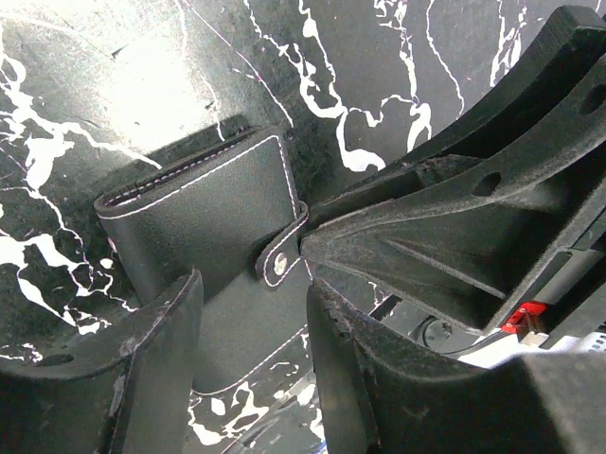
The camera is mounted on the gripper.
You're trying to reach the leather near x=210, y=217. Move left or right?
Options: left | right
left
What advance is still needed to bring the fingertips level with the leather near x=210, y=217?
1.7 centimetres
